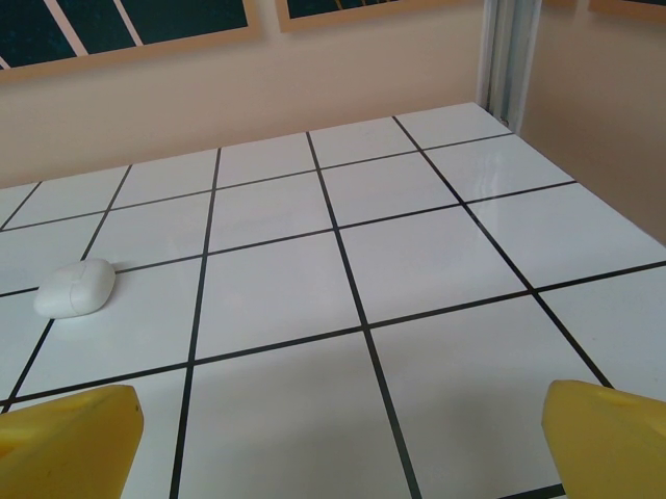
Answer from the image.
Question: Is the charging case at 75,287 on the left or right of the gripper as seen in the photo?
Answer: left

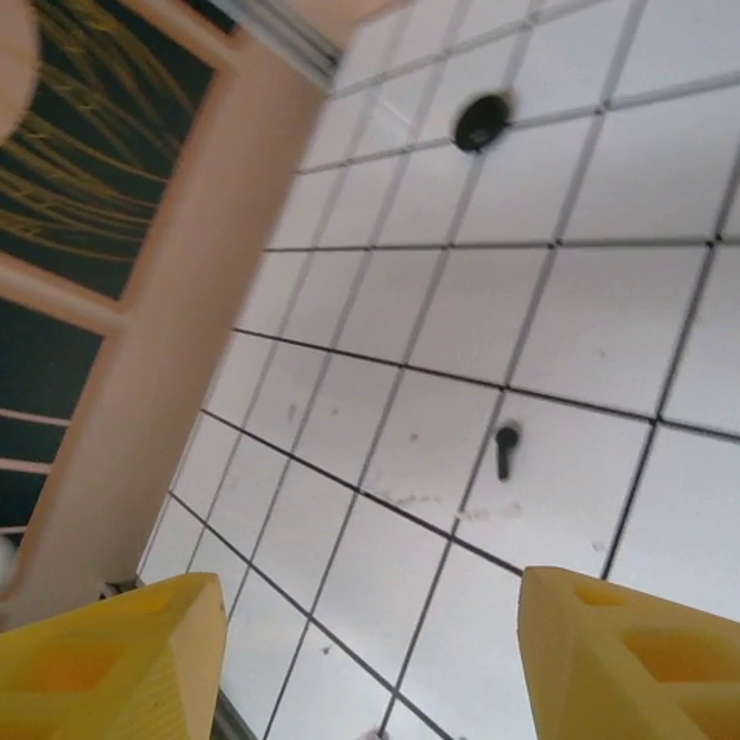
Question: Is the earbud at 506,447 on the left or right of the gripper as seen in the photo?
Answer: right

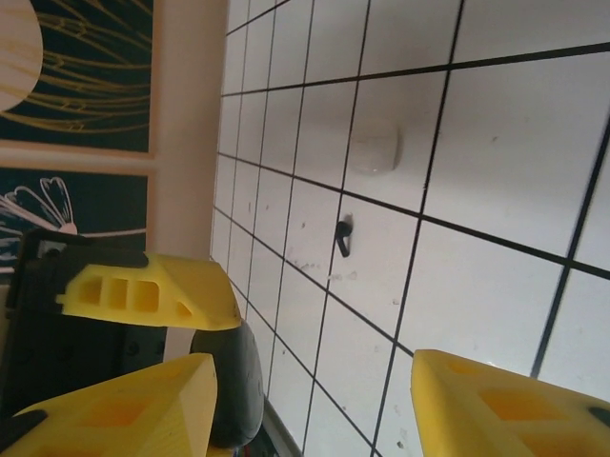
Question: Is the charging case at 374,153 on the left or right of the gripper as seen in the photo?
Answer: right

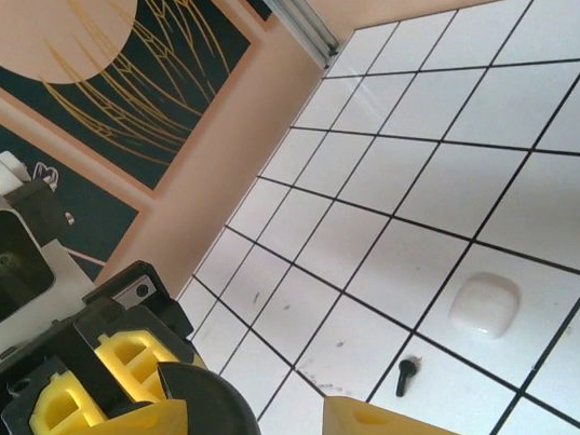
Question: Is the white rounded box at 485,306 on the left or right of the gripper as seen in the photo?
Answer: right

